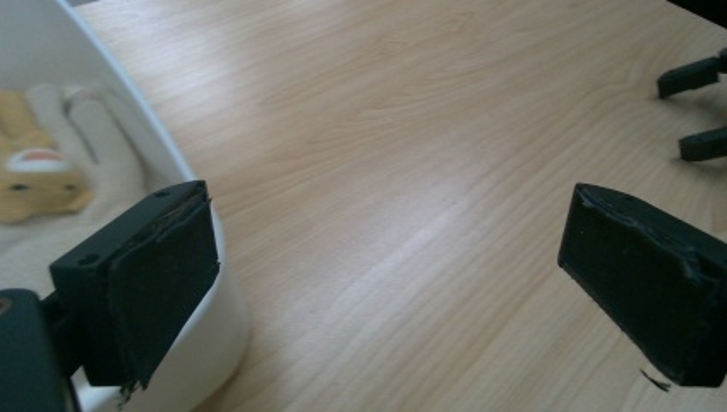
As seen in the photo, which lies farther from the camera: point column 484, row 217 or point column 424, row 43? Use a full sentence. Of point column 484, row 217 and point column 424, row 43, the more distant from the viewpoint is point column 424, row 43.
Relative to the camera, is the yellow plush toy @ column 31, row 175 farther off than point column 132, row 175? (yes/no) No.
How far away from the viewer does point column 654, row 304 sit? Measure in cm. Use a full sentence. Point column 654, row 304 has a depth from the camera of 6.7cm.
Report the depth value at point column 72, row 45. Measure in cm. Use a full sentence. Point column 72, row 45 sits 24.5cm from the camera.
